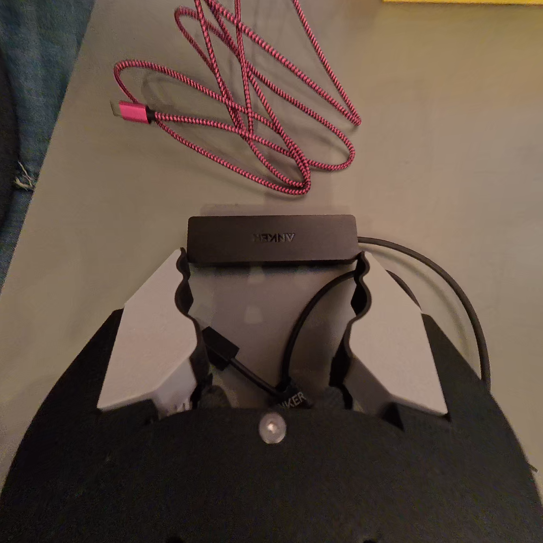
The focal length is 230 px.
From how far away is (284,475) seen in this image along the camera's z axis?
43 millimetres

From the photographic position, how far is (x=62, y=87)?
0.211 metres

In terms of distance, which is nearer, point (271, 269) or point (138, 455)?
point (138, 455)

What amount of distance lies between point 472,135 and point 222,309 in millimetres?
234

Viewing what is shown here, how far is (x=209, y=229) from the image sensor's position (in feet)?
0.461

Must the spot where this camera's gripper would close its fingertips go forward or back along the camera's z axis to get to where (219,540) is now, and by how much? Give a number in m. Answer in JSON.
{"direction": "back", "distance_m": 0.116}

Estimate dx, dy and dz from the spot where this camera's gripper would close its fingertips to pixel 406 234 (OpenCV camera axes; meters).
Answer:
(0.094, -0.012, 0.007)

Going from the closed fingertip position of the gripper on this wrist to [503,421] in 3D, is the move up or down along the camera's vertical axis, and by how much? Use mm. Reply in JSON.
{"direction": "down", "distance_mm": 51}

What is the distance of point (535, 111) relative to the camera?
18.5 centimetres

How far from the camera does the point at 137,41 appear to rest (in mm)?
202

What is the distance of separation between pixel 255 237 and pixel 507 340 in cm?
17.0

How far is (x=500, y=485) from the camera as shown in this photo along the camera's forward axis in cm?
4.5

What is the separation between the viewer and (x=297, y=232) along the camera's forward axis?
0.142 m

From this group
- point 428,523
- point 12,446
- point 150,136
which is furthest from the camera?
point 150,136

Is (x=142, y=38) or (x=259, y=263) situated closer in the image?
(x=259, y=263)

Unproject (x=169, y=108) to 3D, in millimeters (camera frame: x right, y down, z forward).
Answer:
(-83, -133, 185)

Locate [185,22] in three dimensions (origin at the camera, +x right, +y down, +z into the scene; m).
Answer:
(-0.079, -0.226, 0.207)

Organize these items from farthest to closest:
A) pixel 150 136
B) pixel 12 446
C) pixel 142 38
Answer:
pixel 142 38 → pixel 150 136 → pixel 12 446

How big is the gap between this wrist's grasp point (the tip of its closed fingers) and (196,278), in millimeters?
54

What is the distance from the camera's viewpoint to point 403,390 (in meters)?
0.061

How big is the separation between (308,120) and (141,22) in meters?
0.184

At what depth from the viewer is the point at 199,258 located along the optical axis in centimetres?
13.9

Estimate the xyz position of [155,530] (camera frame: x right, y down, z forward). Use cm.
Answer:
(-1.9, 4.2, 3.7)

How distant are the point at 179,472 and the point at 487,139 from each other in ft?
0.885

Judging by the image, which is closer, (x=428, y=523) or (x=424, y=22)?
(x=428, y=523)

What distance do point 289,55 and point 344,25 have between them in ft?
0.204

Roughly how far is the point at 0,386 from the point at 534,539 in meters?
0.228
